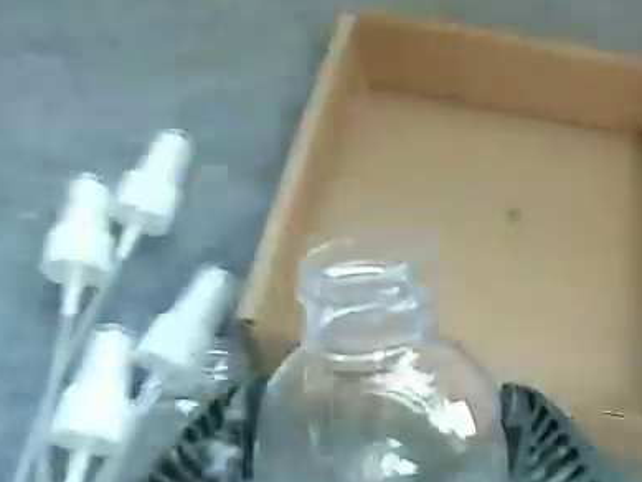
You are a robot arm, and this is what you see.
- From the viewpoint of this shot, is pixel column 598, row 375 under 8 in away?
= no
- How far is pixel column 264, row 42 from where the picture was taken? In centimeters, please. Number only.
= 36.3
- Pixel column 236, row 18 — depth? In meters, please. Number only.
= 0.373
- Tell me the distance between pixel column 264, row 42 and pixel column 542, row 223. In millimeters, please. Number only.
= 160
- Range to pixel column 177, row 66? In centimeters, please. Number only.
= 35.6
